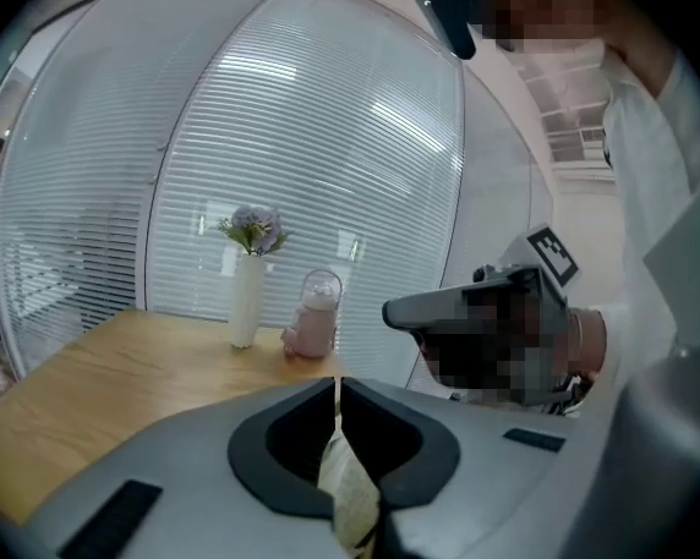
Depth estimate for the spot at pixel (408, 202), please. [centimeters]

65.3

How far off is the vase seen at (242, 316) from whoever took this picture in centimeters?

35.0

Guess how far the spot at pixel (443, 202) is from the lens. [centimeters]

73.0

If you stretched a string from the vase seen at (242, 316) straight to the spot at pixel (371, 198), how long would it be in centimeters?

51.7

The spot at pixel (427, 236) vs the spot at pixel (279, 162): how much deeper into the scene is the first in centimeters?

26.9

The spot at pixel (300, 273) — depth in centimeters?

54.6

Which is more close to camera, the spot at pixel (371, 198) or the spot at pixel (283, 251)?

spot at pixel (283, 251)

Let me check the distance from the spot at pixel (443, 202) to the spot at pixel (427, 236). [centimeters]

18.1

